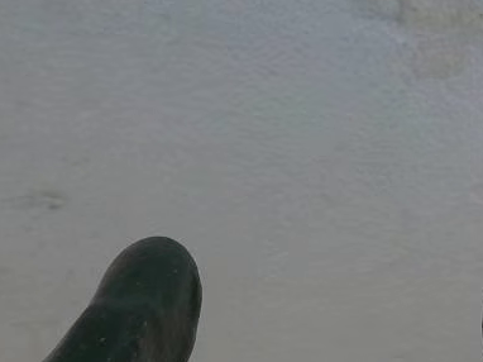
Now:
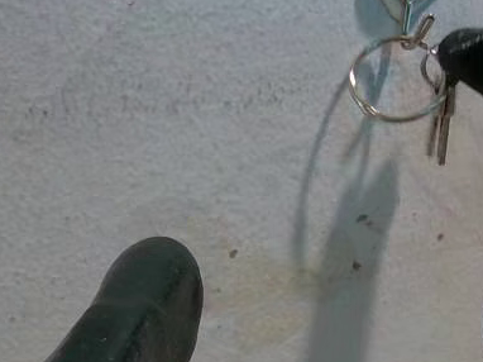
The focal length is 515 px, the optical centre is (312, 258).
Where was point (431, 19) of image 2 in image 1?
out of view
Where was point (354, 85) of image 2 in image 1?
out of view
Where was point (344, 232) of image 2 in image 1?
out of view
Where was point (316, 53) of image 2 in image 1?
out of view
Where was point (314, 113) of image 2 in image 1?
out of view
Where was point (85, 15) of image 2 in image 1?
out of view
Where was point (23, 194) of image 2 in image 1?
out of view
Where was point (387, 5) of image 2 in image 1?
out of view
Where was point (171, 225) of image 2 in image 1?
out of view
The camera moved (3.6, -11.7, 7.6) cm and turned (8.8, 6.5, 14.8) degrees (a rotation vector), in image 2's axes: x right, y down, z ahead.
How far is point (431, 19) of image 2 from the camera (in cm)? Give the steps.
In image 1: out of view, so can't triangulate
Estimated depth ≈ 23.4 cm
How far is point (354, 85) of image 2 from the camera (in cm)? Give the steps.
In image 1: out of view, so can't triangulate
Estimated depth ≈ 22.8 cm
